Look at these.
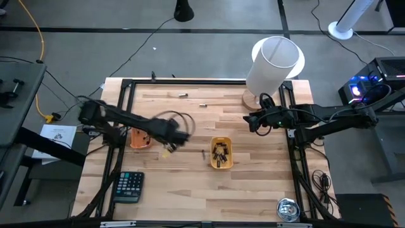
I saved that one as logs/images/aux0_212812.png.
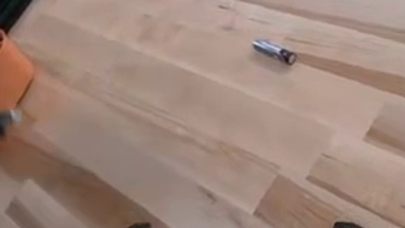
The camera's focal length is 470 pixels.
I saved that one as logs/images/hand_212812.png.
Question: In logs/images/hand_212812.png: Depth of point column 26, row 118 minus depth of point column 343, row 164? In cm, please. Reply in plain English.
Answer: 20.1 cm more distance.

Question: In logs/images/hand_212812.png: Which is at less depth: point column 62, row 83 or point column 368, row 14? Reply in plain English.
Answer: Point column 368, row 14 is the nearer one.

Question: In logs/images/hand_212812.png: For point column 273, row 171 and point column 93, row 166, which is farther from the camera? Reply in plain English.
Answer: Point column 93, row 166 is farther.

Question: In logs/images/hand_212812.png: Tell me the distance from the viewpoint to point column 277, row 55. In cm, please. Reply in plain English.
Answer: Depth: 42.2 cm.

